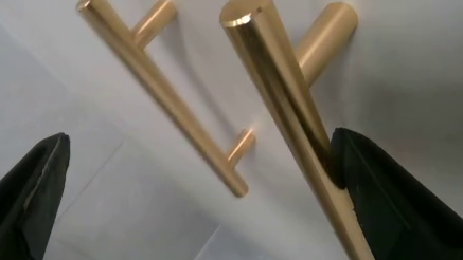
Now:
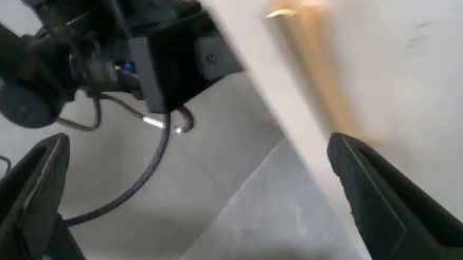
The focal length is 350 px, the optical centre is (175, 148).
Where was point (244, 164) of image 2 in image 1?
[177, 258]
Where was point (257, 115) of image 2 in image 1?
[190, 206]
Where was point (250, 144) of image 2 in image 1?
[183, 237]
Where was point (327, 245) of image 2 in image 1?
out of view
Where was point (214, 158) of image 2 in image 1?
out of view
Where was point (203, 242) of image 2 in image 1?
out of view
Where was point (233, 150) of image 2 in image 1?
[163, 247]
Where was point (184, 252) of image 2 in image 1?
out of view
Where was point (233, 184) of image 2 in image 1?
out of view
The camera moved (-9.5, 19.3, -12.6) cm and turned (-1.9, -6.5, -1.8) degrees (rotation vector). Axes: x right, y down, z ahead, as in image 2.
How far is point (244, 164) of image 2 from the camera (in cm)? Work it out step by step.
In image 1: (177, 258)
Lens distortion: small
Without the rotation = (177, 258) rotated by (1.9, 6.5, 1.8) degrees = (213, 247)
Shift in y = 247 − 164 = 83 px
Pixels from centre = 247 − 148 = 99 px
Depth = (focal length × move down − pixels from centre × move ahead) / shift = (350 × 19.3 − 99 × (-12.6)) / 83 = (6755 − (-1247.4)) / 83 = 8002.4 / 83 = 96.4 cm
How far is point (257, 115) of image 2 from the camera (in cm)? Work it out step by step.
In image 1: (190, 206)
Lens distortion: small
Without the rotation = (190, 206) rotated by (1.9, 6.5, 1.8) degrees = (228, 196)
Shift in y = 196 − 115 = 81 px
Pixels from centre = 196 − 148 = 48 px
Depth = (focal length × move down − pixels from centre × move ahead) / shift = (350 × 19.3 − 48 × (-12.6)) / 81 = (6755 − (-604.8)) / 81 = 7359.8 / 81 = 90.9 cm
